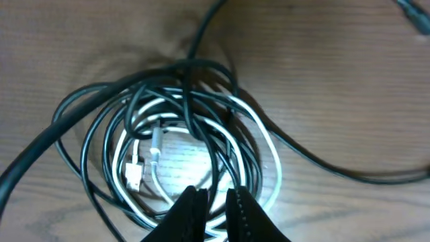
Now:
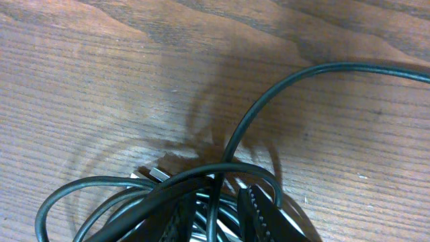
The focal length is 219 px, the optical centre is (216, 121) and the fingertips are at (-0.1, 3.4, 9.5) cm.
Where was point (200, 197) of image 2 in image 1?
[174, 91]
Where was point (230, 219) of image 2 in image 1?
[204, 107]
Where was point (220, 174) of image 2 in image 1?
[187, 68]
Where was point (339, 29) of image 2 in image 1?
out of view
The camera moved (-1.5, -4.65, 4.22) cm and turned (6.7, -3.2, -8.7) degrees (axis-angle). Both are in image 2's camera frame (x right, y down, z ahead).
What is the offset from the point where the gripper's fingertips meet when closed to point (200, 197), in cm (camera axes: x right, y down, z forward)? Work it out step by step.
Same point in image 1: (174, 91)
Lens distortion: small
Corrected for the turn = (174, 91) rotated by (-6.7, 3.2, 8.7) degrees = (190, 112)
Parallax in y = 112 - 197 = -85 px
Pixels from centre = 112 - 121 = -9 px
Depth = (focal length · move down - pixels from centre · move ahead) / parallax = (219 · (-4.65) - (-9) · 4.22) / (-85) = (-1018.35 - (-37.98)) / (-85) = -980.37 / (-85) = 11.5 cm
Right of the camera = (x - centre x) · depth / focal length = (200 - 216) · 11.5 / 219 = -0.8 cm
Down from the camera = (y - centre y) · depth / focal length = (197 - 121) · 11.5 / 219 = 4.0 cm
From the fingertips = (right, down, depth) - fingertips = (-0.8, 4.0, 11.5) - (-0.1, 3.4, 9.5) = (-0.7, 0.6, 2.0) cm
Between the fingers? no
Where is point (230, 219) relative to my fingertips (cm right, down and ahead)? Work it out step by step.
Same point in image 1: (204, 107)
Lens distortion: small
Corrected for the turn = (204, 107) rotated by (-6.7, 3.2, 8.7) degrees = (217, 132)
Parallax in y = 132 - 219 = -87 px
Pixels from centre = 132 - 121 = 11 px
Depth = (focal length · move down - pixels from centre · move ahead) / parallax = (219 · (-4.65) - 11 · 4.22) / (-87) = (-1018.35 - 46.42) / (-87) = -1064.77 / (-87) = 12.2 cm
Right of the camera = (x - centre x) · depth / focal length = (230 - 216) · 12.2 / 219 = 0.8 cm
Down from the camera = (y - centre y) · depth / focal length = (219 - 121) · 12.2 / 219 = 5.5 cm
From the fingertips = (right, down, depth) - fingertips = (0.8, 5.5, 12.2) - (-0.1, 3.4, 9.5) = (0.9, 2.1, 2.7) cm
Between the fingers? no
